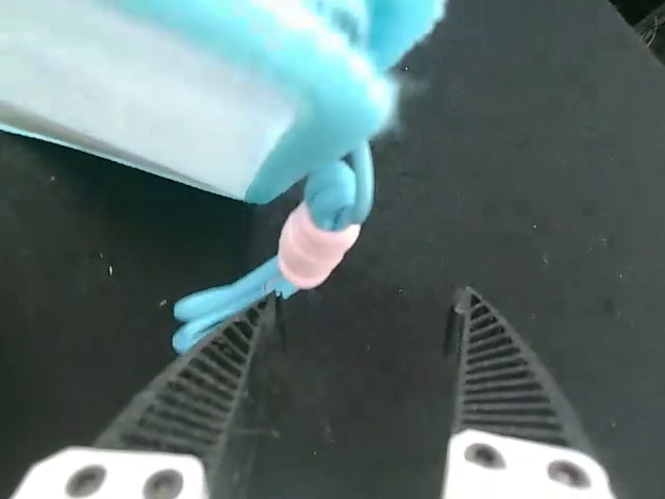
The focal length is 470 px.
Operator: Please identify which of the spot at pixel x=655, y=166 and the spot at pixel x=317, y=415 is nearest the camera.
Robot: the spot at pixel x=317, y=415
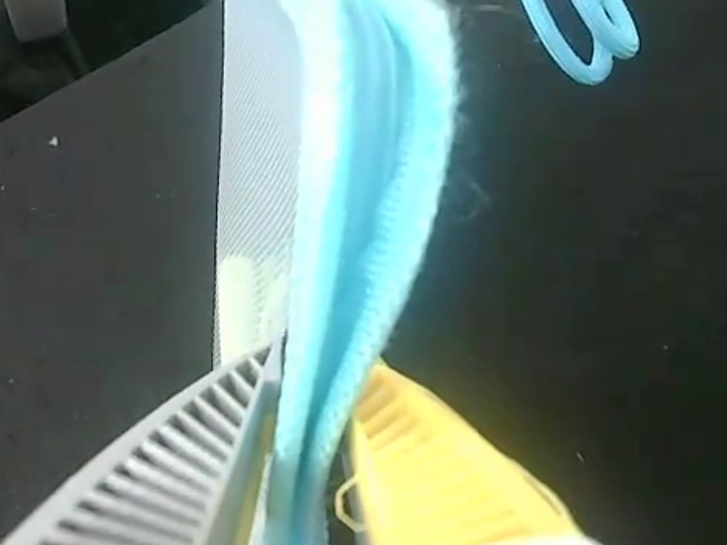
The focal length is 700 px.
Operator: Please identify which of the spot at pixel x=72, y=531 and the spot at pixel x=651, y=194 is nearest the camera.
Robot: the spot at pixel x=72, y=531
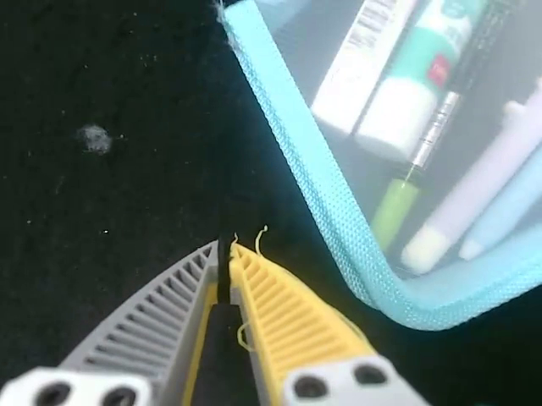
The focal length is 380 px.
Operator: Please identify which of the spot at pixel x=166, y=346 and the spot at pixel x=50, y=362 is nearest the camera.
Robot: the spot at pixel x=166, y=346
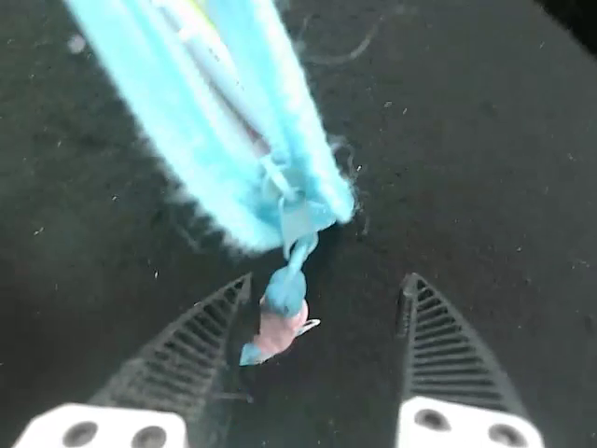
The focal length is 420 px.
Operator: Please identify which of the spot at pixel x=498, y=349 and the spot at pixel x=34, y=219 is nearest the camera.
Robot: the spot at pixel x=34, y=219
